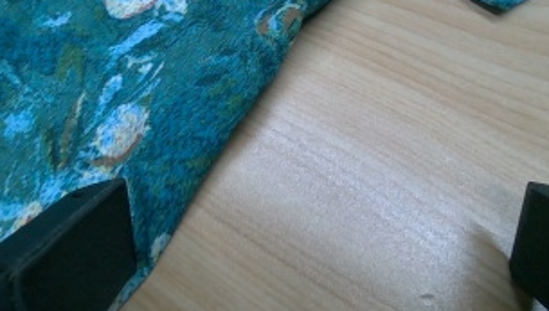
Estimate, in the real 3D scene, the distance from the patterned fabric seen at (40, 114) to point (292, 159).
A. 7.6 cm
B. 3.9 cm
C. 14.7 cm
A
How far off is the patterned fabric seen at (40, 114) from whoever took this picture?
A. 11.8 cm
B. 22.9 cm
A
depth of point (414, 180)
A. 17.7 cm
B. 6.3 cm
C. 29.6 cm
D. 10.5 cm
D
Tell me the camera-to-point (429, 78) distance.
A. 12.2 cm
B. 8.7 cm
A
